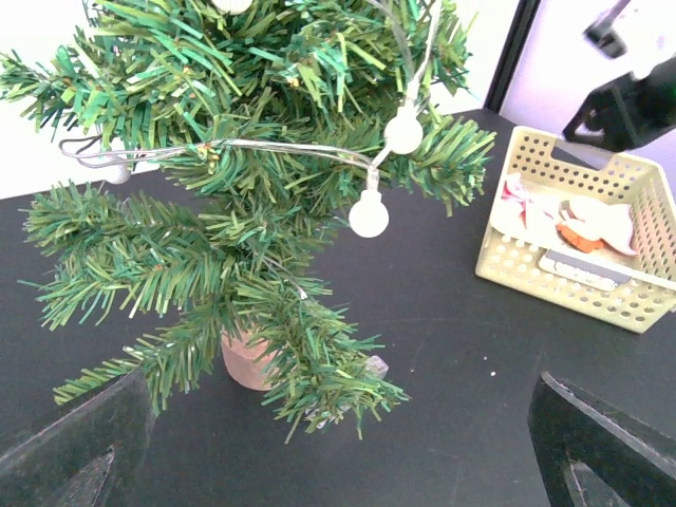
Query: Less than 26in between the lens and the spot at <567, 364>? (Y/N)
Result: Y.
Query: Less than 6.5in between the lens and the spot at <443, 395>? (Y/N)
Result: N.
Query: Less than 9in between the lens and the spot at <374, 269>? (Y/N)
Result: N.
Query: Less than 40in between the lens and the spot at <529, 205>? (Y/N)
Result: Y.
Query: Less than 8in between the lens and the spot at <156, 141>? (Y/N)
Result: Y.
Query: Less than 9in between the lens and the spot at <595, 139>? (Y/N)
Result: N.
